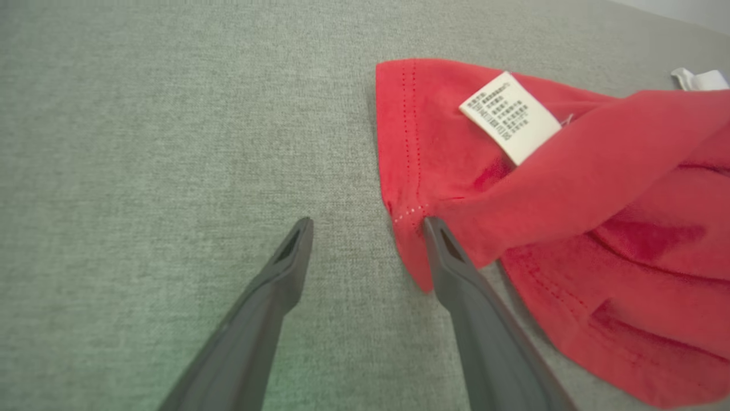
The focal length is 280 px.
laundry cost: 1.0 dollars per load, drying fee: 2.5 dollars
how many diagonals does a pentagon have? a pentagon has five diagonals.
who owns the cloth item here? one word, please unknown
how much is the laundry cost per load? the laundry cost is 1.0 dollars per load.
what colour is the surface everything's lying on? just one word grey
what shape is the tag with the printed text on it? it's roughly rectangular.
At what distance from the camera does the white label at (509, 116) appear, in centimeters? 11
